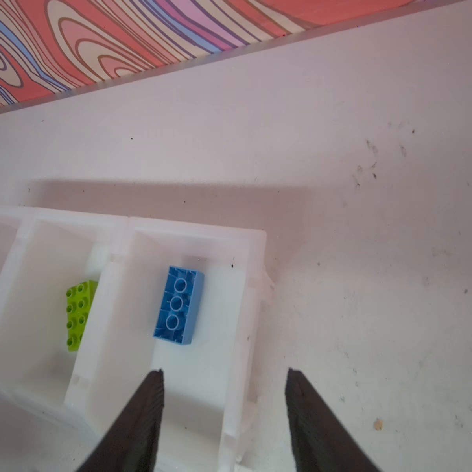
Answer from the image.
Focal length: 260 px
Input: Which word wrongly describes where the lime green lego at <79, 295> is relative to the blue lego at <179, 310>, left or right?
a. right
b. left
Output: a
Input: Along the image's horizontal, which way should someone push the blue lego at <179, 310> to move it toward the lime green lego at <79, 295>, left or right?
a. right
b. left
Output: b
